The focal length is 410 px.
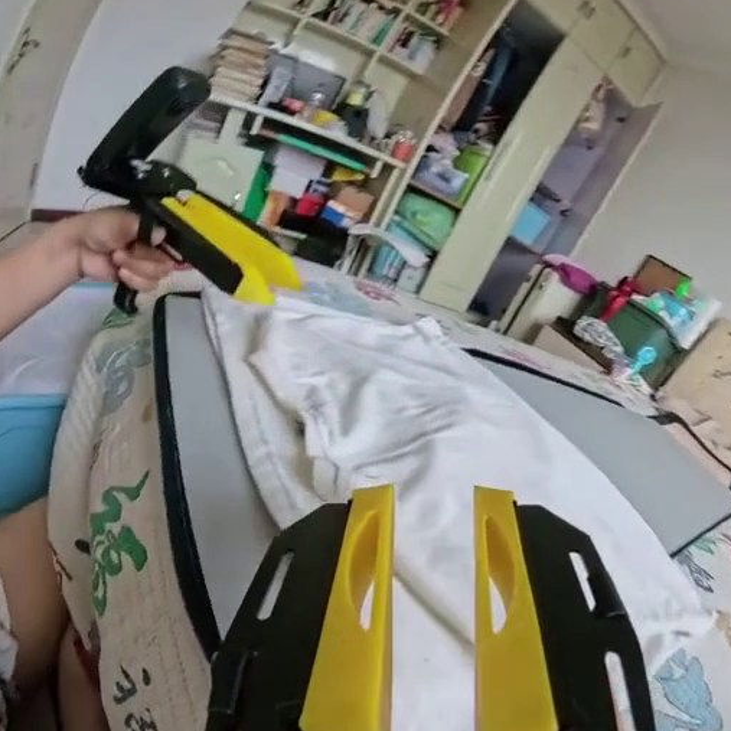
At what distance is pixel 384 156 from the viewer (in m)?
4.432

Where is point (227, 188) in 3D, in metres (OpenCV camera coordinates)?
(-1.434, -1.887, 4.098)

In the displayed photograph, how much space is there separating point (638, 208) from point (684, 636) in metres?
5.636

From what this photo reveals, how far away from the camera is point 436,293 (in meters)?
5.545

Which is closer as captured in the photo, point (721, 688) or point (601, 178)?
point (721, 688)

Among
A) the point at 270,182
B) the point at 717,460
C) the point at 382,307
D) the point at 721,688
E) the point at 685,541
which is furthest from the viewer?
the point at 270,182

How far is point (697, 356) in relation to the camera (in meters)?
3.513

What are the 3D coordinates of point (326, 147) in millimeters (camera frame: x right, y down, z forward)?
(-494, -2496, 4494)

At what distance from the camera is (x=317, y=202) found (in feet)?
16.202

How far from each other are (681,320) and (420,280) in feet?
10.634

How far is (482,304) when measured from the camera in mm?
6110

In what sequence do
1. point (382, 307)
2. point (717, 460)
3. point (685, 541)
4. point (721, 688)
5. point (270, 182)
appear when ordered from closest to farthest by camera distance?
point (721, 688) → point (685, 541) → point (382, 307) → point (717, 460) → point (270, 182)

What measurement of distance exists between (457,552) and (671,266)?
16.998ft

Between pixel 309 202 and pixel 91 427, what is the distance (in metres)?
4.657

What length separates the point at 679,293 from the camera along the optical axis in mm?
3612

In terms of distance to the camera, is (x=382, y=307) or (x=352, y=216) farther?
(x=352, y=216)

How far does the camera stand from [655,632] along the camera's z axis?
0.410 meters

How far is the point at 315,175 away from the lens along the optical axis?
4.817 m

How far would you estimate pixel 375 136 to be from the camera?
4.692m

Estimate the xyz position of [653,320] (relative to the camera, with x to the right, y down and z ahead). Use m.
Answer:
(2.848, -0.649, 3.545)

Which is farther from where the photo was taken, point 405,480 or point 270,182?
point 270,182

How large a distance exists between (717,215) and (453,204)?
316.8cm

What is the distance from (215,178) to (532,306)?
3729 mm
